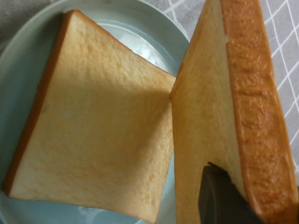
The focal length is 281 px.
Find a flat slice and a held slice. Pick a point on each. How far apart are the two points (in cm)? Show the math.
Flat slice: pixel (98, 131), depth ~ 17.9 cm
Held slice: pixel (251, 93), depth ~ 9.9 cm
Gap across the image ~ 6.4 cm
Depth gap = 17.9 - 9.9 = 8.0 cm
Distance = sqrt(gap across the image**2 + depth gap**2) = sqrt(6.4**2 + 8.0**2) = 10.2 cm
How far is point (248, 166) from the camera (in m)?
0.091
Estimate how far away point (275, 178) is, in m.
0.089
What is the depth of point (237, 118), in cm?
9.7
